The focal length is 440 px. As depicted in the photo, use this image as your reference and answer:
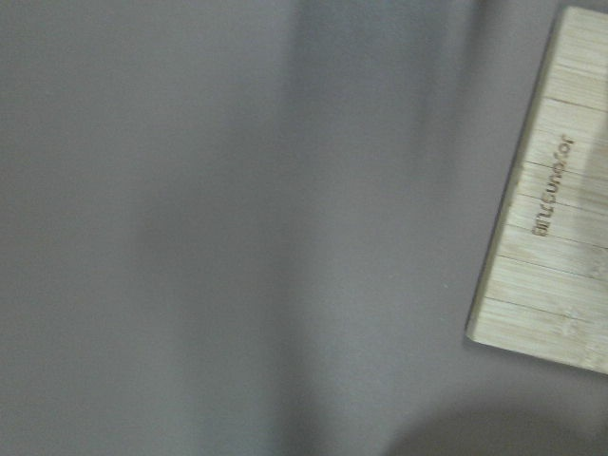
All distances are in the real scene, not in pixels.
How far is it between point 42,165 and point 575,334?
41.1 cm

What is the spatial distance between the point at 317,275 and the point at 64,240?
0.643 ft

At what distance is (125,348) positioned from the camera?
34.1 cm

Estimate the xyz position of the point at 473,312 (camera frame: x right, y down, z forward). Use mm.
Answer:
(122, 62, 319)

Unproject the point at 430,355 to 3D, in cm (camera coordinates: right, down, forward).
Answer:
(9.5, 9.8, 33.2)

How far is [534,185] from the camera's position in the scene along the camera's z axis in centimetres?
30.4

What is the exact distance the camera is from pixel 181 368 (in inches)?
13.40

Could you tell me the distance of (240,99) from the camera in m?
0.324

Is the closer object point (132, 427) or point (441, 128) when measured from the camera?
point (441, 128)

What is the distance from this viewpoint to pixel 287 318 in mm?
334

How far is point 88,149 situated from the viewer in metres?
0.331

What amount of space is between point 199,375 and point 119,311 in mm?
80

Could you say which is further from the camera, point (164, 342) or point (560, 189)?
point (164, 342)

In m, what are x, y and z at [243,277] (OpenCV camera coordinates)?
(-0.047, 0.039, 0.333)

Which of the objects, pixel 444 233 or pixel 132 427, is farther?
pixel 132 427

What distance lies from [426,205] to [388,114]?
0.072 metres

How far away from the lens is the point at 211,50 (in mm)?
322

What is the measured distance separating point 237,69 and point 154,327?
20.5cm

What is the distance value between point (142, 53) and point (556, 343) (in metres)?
0.366

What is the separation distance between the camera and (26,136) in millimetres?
332

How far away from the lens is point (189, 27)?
322 mm
